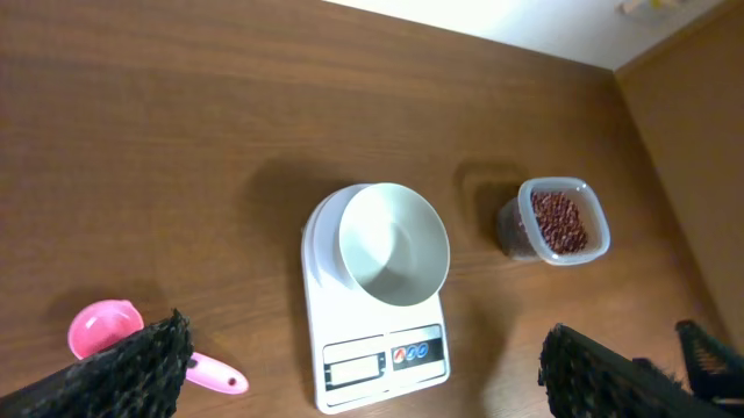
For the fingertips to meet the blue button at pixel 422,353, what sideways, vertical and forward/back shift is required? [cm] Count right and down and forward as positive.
5.4, 24.4, 22.4
